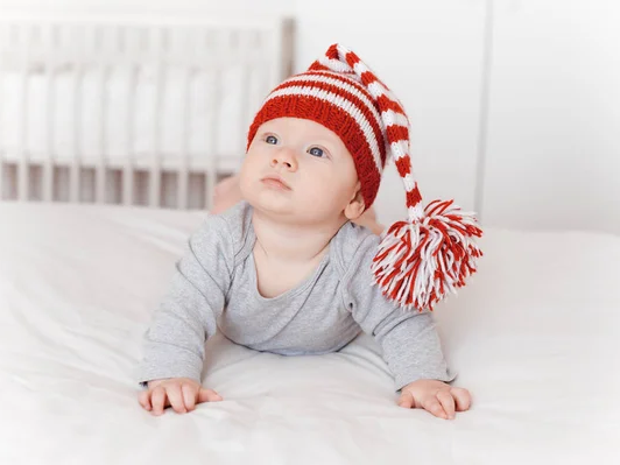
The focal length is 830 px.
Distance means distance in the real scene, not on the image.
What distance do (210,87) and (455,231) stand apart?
1.61 metres

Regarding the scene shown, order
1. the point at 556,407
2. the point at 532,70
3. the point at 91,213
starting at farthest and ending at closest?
the point at 532,70
the point at 91,213
the point at 556,407

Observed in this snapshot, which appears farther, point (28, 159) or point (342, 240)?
point (28, 159)

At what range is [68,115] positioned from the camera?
260cm

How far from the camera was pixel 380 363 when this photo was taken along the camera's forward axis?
108 centimetres

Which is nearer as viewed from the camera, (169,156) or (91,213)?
(91,213)

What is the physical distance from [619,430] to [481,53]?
191 cm

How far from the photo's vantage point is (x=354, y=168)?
3.39 ft

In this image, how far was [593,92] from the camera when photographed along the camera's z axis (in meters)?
2.35

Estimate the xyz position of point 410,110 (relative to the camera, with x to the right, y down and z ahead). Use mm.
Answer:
(314, -381, 2586)

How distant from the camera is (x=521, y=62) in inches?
98.7

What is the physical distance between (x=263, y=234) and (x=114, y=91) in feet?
5.37

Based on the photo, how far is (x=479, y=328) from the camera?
3.66ft

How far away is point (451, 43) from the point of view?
8.43 ft

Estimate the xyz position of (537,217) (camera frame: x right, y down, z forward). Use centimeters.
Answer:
(69, -5, 251)

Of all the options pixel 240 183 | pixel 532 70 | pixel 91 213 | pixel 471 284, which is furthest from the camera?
pixel 532 70

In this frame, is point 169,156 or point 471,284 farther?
point 169,156

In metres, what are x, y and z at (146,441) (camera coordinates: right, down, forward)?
(-0.15, 0.19, 0.76)

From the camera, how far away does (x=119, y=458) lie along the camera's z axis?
722 millimetres

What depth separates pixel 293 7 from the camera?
126 inches

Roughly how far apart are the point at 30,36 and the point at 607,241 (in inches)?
88.5

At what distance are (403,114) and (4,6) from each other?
2629mm

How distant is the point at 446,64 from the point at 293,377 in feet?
5.83
